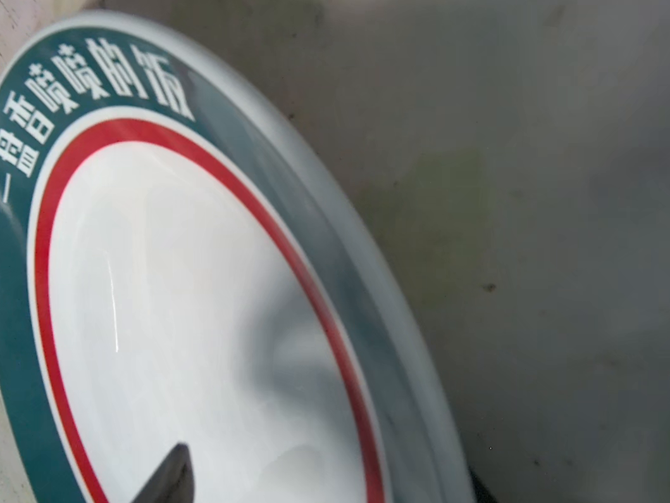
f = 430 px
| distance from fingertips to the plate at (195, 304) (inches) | 2 |
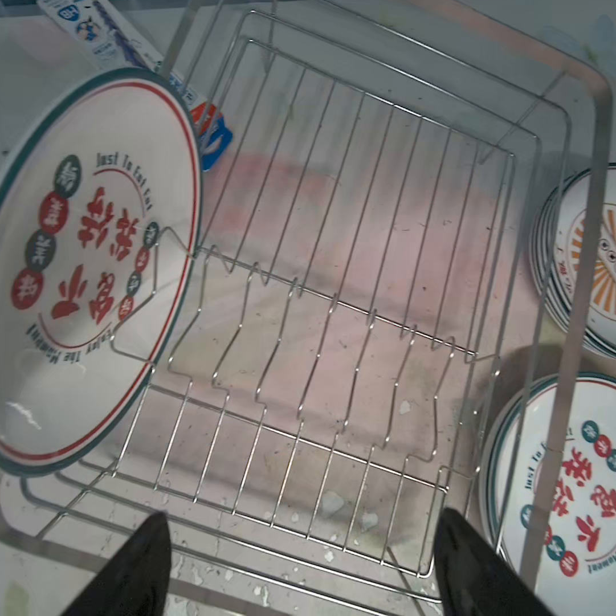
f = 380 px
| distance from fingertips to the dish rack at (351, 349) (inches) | 10 |
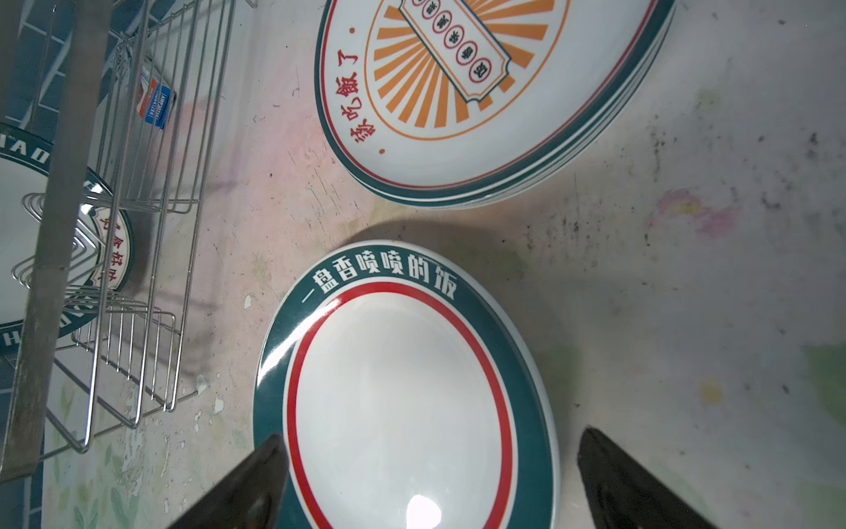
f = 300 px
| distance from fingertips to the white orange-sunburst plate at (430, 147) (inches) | 5 |
